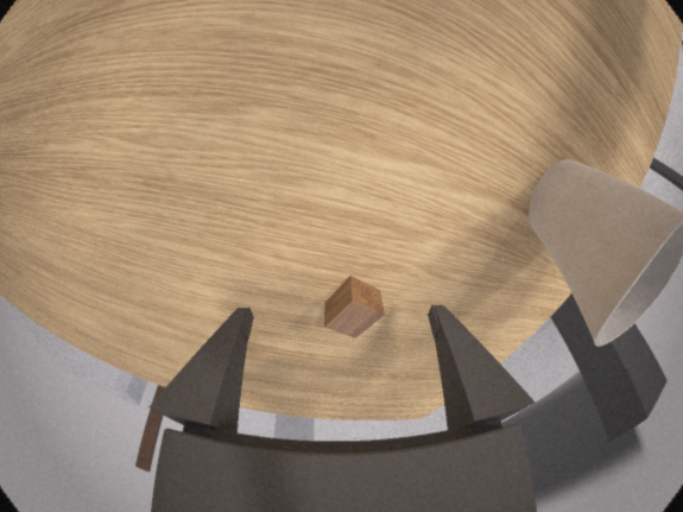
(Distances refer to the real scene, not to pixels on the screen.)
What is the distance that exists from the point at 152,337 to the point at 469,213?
11.90 inches

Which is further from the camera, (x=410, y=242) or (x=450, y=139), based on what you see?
(x=410, y=242)

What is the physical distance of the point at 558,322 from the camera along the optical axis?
818 millimetres

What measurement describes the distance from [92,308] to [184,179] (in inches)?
8.98

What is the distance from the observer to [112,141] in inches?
3.68

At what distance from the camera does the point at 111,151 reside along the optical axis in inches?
3.80

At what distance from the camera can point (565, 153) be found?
0.345 ft

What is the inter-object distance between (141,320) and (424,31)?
30.0 centimetres

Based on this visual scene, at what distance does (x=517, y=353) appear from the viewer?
1644 mm

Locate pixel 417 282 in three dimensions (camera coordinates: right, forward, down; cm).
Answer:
(5.0, 16.4, 1.7)

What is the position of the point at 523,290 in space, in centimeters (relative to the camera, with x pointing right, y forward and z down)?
(15.3, 17.7, 2.9)

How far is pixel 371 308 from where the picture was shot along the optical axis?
0.480 feet

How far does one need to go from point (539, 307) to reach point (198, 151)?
29.7 centimetres

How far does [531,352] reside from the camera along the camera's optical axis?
5.518ft

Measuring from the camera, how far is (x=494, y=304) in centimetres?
18.5

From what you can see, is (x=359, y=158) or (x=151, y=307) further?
(x=151, y=307)

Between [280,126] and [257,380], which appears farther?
[257,380]

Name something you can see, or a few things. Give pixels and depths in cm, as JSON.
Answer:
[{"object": "block", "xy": [353, 308], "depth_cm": 14.5}, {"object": "cup", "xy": [602, 242], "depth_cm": 6.8}]
